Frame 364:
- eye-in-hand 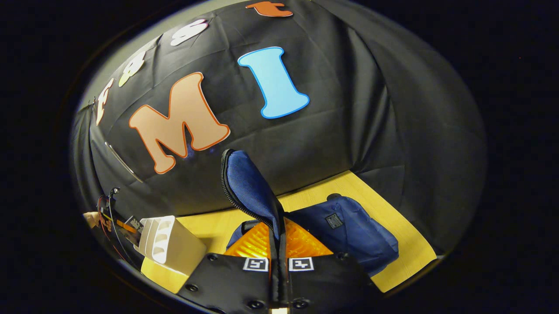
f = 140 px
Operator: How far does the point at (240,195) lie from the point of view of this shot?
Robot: 10.4 cm
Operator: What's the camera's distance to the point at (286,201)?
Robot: 53.5 cm
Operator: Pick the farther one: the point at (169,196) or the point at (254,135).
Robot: The point at (169,196)
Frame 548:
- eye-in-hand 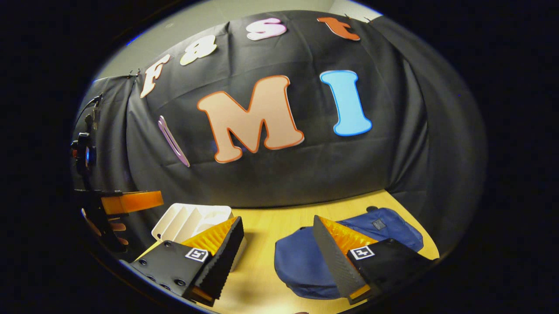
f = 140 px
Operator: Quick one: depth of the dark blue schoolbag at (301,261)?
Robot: 28.6 cm
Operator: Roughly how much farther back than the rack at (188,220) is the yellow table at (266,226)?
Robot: 15.5 cm
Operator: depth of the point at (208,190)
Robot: 66.0 cm
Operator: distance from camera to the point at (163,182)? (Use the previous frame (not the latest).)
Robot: 45.8 cm
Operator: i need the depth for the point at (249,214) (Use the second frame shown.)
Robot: 65.9 cm
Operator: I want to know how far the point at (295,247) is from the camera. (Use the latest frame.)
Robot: 33.9 cm
